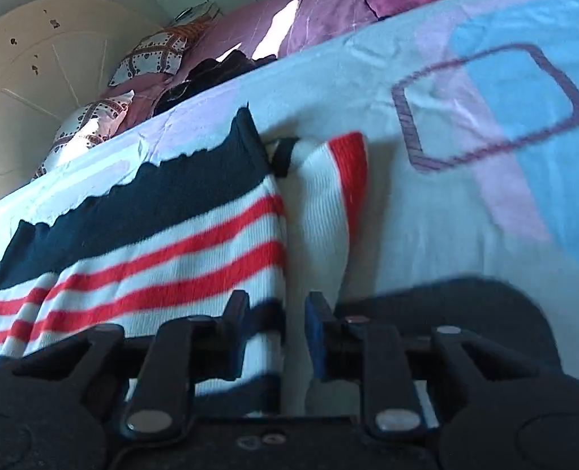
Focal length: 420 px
> Compute the depth of pixel (573, 241) in camera coordinates. (Unit: inches) Tell me briefly.
Approximately 5.8 inches.
> Compute the depth of pixel (480, 100) in camera coordinates. (Unit: inches) Tell me briefly.
Approximately 8.9 inches.
> Compute the depth of pixel (163, 397) in camera coordinates. (Unit: inches) Tell me briefly.
Approximately 2.6 inches.
